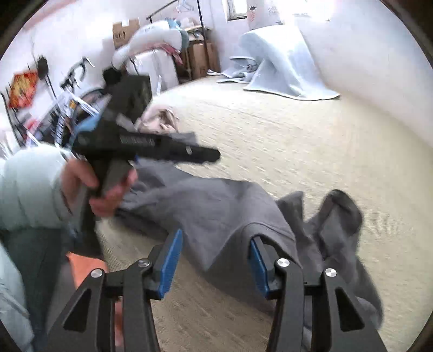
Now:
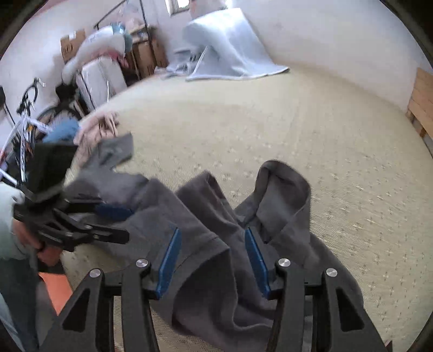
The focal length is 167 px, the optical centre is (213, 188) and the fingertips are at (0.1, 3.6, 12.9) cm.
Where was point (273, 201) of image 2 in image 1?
[334, 225]
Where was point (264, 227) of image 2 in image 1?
[325, 245]
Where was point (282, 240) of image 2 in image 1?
[339, 259]
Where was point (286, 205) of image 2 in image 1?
[344, 231]
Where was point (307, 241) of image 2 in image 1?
[354, 260]
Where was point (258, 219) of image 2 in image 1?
[320, 238]
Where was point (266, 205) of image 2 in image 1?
[328, 228]
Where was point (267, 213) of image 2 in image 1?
[329, 235]
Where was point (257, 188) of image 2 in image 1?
[321, 212]
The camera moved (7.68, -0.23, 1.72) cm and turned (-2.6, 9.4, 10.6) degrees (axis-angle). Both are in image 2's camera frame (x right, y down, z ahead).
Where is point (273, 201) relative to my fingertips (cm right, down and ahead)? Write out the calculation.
Same point in image 1: (334, 225)
Lens distortion: too large to triangulate
Depth by eye ≈ 22.5 cm
Right of the camera ≈ 8.4 cm
Down from the camera ≈ 1.9 cm
From the fingertips = (right, down, depth) - fingertips = (8.4, 1.9, 22.5) - (0.1, 3.6, 12.9) = (8.3, -1.7, 9.6) cm
Between the fingers? no
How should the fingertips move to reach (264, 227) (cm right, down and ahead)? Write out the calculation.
Same point in image 1: (325, 245)
Lens distortion: too large to triangulate
Depth by eye ≈ 21.3 cm
Right of the camera ≈ 6.7 cm
Down from the camera ≈ 5.2 cm
From the fingertips = (right, down, depth) - fingertips = (6.7, 5.2, 21.3) - (0.1, 3.6, 12.9) = (6.6, 1.6, 8.4) cm
Between the fingers? no
